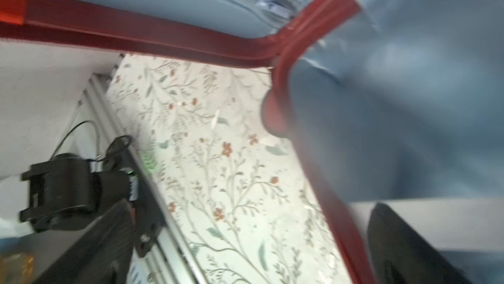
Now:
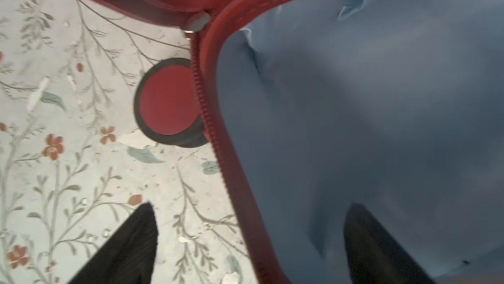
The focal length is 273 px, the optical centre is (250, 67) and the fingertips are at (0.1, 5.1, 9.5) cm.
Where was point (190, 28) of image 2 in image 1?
[271, 65]
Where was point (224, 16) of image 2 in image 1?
[285, 55]
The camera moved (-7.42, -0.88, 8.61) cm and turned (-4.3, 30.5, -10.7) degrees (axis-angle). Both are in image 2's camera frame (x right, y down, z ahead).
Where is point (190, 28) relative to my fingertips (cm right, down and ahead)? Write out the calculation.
In image 1: (271, 65)
Lens distortion: small
Corrected for the turn = (271, 65) rotated by (4.3, -30.5, 10.7) degrees = (119, 32)
Shift in x = 119 - 190 = -71 px
Pixels from centre = 119 - 250 = -131 px
Depth = (focal length * move right - pixels from centre * move ahead) / shift = (273 * (-7.42) - (-131) * 8.61) / (-71) = (-2025.66 - (-1127.91)) / (-71) = -897.75 / (-71) = 12.6 cm
Right of the camera = (x - centre x) * depth / focal length = (190 - 250) * 12.6 / 273 = -2.8 cm
Down from the camera = (y - centre y) * depth / focal length = (28 - 67) * 12.6 / 273 = -1.8 cm
Offset = (right, down, depth) - fingertips = (-2.8, -1.8, 12.6) - (0.1, 5.1, 9.5) = (-2.9, -6.9, 3.1) cm
If I closed now, would that point be between the fingertips? no
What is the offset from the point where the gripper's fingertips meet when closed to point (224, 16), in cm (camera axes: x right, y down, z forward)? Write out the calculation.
In image 1: (285, 55)
Lens distortion: small
Corrected for the turn = (285, 55) rotated by (4.3, -30.5, 10.7) degrees = (138, 25)
Shift in x = 138 - 224 = -86 px
Pixels from centre = 138 - 250 = -112 px
Depth = (focal length * move right - pixels from centre * move ahead) / shift = (273 * (-7.42) - (-112) * 8.61) / (-86) = (-2025.66 - (-964.32)) / (-86) = -1061.34 / (-86) = 12.3 cm
Right of the camera: about -1.2 cm
Down from the camera: about -2.1 cm
Offset = (right, down, depth) - fingertips = (-1.2, -2.1, 12.3) - (0.1, 5.1, 9.5) = (-1.3, -7.2, 2.8) cm
If I closed now, would that point be between the fingertips? no
